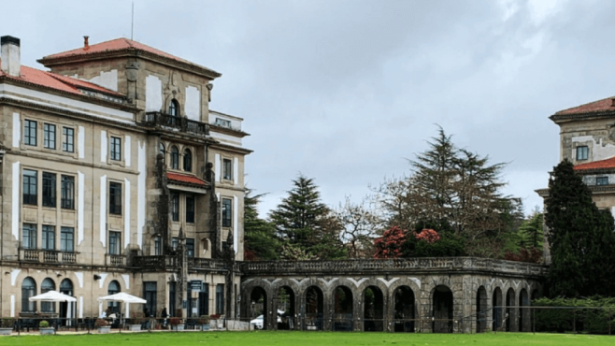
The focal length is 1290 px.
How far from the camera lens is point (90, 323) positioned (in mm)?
67395

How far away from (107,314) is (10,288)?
6798 millimetres

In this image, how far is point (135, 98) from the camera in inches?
3107

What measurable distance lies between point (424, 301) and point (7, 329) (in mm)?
27118

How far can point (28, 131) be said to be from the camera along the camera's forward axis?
70.7m

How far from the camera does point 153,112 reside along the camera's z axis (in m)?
79.8

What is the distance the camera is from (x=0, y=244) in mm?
67937

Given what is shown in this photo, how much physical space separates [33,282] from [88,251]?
5.26 m

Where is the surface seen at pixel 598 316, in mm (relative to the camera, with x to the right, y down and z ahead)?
(16442, 8098, 72246)

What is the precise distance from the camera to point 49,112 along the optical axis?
71727 millimetres

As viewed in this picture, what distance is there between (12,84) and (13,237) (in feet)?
26.8

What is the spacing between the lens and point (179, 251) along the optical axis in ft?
254

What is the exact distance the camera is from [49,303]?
7148 centimetres

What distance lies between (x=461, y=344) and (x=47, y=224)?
30.1 meters

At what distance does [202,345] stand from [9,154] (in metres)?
26.2

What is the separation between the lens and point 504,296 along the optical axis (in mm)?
79300

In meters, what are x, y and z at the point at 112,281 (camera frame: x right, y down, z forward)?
(-11.53, 6.39, 76.38)

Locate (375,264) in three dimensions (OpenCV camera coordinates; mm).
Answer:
(4175, 5614, 79232)
